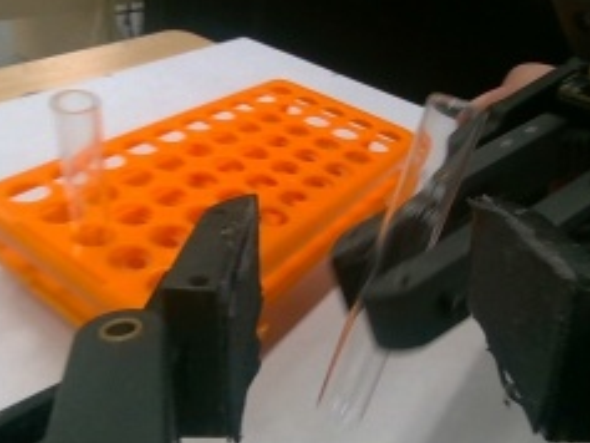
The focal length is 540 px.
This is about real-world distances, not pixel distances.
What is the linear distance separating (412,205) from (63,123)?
0.125 meters

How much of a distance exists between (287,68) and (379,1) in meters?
0.707

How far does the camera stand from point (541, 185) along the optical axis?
180 millimetres

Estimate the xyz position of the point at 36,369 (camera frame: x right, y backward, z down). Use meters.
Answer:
(-0.110, -0.231, 0.063)

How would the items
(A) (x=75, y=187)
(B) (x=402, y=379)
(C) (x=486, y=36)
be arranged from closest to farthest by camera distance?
(A) (x=75, y=187) < (B) (x=402, y=379) < (C) (x=486, y=36)

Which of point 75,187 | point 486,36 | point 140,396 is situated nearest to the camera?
point 140,396

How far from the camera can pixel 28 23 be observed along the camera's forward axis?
1.876m

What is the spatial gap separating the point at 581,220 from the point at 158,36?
602 millimetres

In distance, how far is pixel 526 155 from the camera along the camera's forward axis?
0.172 meters

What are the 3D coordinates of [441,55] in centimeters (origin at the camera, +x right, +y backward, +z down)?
(30.6, -111.9, -34.4)

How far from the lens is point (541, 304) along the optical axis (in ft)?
0.255

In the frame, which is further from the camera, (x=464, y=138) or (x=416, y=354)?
(x=416, y=354)

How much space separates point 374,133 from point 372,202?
0.172 ft

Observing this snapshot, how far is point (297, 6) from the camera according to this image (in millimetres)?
1304

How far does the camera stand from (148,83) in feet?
1.592

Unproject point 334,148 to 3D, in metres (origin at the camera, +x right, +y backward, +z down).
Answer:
(0.025, -0.340, -0.046)

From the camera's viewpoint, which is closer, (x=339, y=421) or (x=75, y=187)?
(x=75, y=187)

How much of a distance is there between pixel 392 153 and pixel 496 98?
0.132 metres

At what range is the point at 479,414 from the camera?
0.247 m

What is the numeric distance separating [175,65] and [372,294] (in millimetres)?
447

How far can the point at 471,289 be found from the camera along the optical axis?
104mm

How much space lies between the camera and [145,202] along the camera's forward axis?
25.8 centimetres

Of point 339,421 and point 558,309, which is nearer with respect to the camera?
point 558,309
